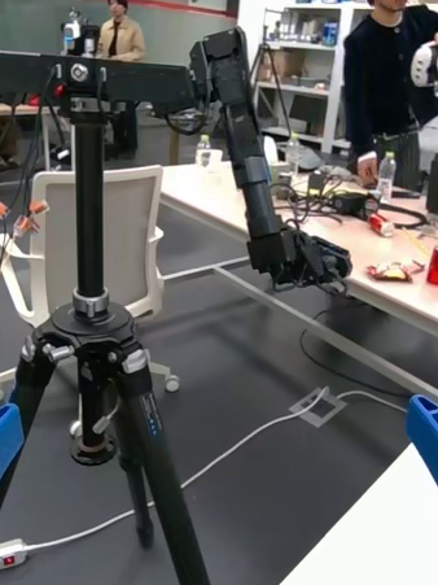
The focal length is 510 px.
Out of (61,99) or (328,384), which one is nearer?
(61,99)

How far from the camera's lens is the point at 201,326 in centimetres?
262.2

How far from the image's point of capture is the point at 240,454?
5.957 ft

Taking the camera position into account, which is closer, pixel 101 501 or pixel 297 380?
pixel 101 501

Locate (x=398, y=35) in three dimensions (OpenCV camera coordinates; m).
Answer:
(0.787, -1.126, 2.174)

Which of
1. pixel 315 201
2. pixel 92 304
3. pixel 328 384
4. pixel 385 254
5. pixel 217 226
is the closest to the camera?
pixel 92 304

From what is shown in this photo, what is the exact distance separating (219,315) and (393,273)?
143.6 cm

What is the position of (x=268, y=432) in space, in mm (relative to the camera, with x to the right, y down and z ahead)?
(186, 521, 1922)

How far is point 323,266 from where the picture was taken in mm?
645

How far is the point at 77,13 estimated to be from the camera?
528.3 centimetres

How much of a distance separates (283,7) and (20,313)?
6383 millimetres

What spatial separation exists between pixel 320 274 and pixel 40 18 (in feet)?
21.343

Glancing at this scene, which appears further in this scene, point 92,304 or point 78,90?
point 92,304

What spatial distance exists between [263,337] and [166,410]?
722mm

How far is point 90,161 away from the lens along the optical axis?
551mm

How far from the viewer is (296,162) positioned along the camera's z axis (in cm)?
248.6

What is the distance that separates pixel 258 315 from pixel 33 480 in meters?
1.453

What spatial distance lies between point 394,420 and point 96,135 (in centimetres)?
182.0

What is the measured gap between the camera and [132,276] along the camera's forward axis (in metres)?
1.817

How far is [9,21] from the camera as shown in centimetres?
566.8

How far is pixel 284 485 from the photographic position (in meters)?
1.697

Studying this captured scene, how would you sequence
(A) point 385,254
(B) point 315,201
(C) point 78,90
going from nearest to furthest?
(C) point 78,90 → (A) point 385,254 → (B) point 315,201

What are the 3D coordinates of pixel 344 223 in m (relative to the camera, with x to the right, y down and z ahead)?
(0.450, -0.248, 1.825)
